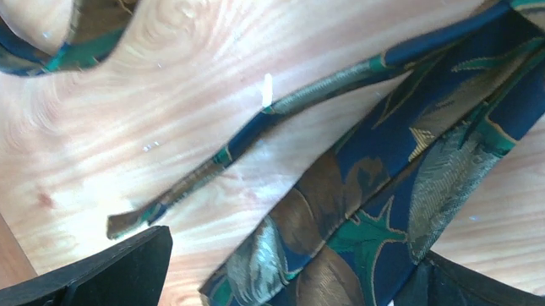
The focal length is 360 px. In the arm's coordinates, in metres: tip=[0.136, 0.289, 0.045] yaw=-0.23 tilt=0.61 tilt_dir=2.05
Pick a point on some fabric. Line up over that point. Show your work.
Fabric: pixel (316, 272)
Where the gripper would land: (293, 216)
Error right in the image: about 0.015 m
Error up in the image: about -0.018 m
Image right, in the arm's axes = (cos(yaw), sin(yaw)) = (cos(-0.23), sin(-0.23)) = (0.974, -0.228)
Image up, in the arm's axes = (-sin(yaw), cos(yaw)) = (0.228, 0.974)
Move = error right * image right + error up * image up = 0.015 * (0.974, -0.228) + (-0.018) * (0.228, 0.974) = (0.011, -0.021) m
New position = tip + move = (0.136, 0.289) + (0.011, -0.021) = (0.147, 0.268) m
Length of the move = sqrt(0.011^2 + (-0.021)^2) = 0.024 m
Lined up before the move (within 0.02 m)? 0.024 >= 0.02, so no
